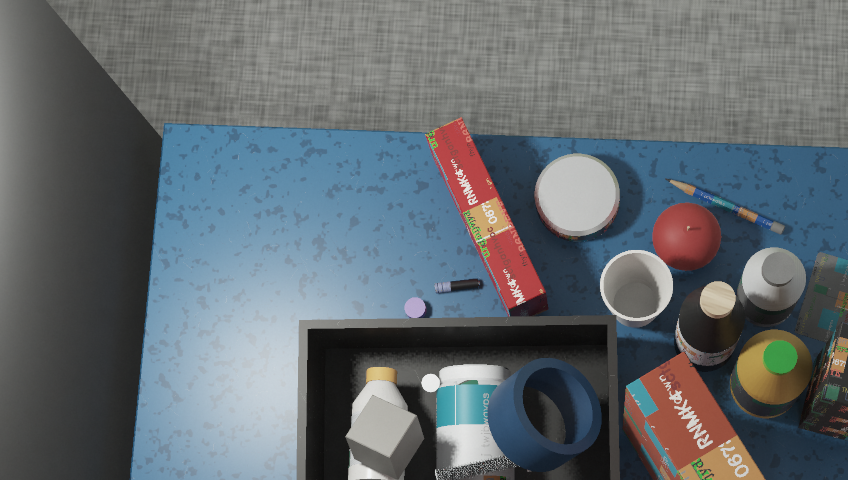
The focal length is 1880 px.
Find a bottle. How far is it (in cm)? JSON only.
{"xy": [709, 326], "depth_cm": 168.9}
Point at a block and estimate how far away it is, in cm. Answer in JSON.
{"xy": [385, 437], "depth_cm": 172.7}
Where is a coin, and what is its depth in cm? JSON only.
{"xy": [430, 382], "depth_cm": 182.3}
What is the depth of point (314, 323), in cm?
178.1
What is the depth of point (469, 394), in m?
1.795
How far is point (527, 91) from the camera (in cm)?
289.5
